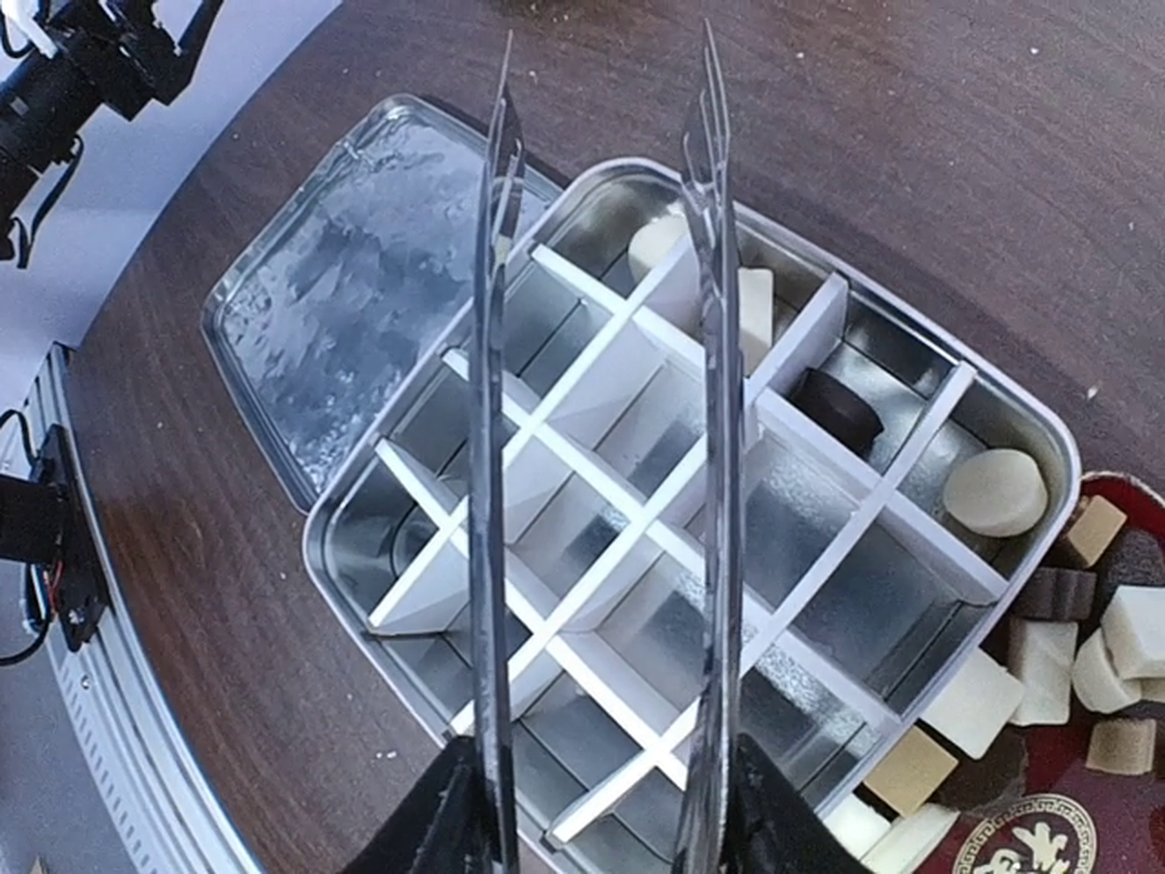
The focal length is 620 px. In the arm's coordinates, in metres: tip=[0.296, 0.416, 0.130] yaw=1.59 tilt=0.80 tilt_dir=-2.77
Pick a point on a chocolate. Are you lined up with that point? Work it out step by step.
Chocolate: pixel (823, 399)
Where the gripper would land if lowered straight down: (681, 713)
Gap right in the image ≈ 0.045 m
Gap up in the image ≈ 0.086 m
Image right, in the arm's axes = (cos(yaw), sin(yaw)) = (cos(1.59), sin(1.59)) = (-0.019, 1.000)
Image up, in the arm's axes = (-sin(yaw), cos(yaw)) = (-1.000, -0.019)
Move = gap right × image right + gap up × image up = 0.045 × (-0.019, 1.000) + 0.086 × (-1.000, -0.019) = (-0.087, 0.043) m
Target = tip + move = (0.296, 0.416) + (-0.087, 0.043) = (0.209, 0.459) m
Distance to move = √((-0.087)² + 0.043²) = 0.097 m
Lined up (within 0.02 m)? 0.097 ≥ 0.02, so no
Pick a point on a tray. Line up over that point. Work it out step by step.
Tray: pixel (341, 295)
Where the gripper would land if lowered straight down: (681, 713)
Gap right in the image ≈ -0.175 m
Gap up in the image ≈ 0.186 m
Image right, in the arm's axes = (cos(yaw), sin(yaw)) = (cos(1.59), sin(1.59)) = (-0.019, 1.000)
Image up, in the arm's axes = (-sin(yaw), cos(yaw)) = (-1.000, -0.019)
Move = gap right × image right + gap up × image up = -0.175 × (-0.019, 1.000) + 0.186 × (-1.000, -0.019) = (-0.183, -0.179) m
Target = tip + move = (0.296, 0.416) + (-0.183, -0.179) = (0.113, 0.237) m
Distance to move = √((-0.183)² + (-0.179)²) = 0.256 m
Lined up before moving (within 0.02 m)? 0.256 ≥ 0.02, so no
